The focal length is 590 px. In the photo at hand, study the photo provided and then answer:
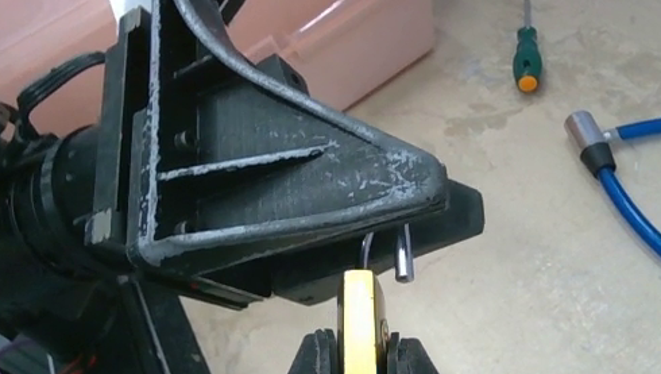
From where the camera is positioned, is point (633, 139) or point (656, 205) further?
point (633, 139)

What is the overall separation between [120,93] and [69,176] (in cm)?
4.1

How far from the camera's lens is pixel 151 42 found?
19.0 cm

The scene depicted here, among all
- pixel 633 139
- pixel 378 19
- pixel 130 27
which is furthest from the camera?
pixel 378 19

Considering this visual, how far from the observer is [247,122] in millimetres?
179

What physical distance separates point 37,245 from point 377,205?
0.473ft

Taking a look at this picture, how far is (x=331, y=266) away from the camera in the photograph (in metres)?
0.188

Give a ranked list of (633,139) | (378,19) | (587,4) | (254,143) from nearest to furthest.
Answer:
(254,143)
(633,139)
(378,19)
(587,4)

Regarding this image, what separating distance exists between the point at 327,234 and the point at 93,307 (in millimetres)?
404

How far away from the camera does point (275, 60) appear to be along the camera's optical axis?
0.238 metres

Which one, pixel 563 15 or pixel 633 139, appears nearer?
pixel 633 139

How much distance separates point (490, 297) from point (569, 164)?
0.143m

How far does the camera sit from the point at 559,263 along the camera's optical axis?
0.427 meters

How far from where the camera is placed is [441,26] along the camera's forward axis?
0.659 metres

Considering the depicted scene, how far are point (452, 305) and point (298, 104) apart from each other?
306mm

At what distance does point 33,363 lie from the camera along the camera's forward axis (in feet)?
1.621

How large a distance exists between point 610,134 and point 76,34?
42.3 cm

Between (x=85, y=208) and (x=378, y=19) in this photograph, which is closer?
(x=85, y=208)

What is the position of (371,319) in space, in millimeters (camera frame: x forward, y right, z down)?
(125, 9, 29)

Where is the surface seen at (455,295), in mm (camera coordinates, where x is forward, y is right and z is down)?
(440, 96, 83)

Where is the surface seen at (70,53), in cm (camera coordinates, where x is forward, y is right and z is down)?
(45.5, -19.1, -9.8)

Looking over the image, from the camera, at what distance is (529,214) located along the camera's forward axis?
1.524ft

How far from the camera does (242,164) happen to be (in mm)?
166
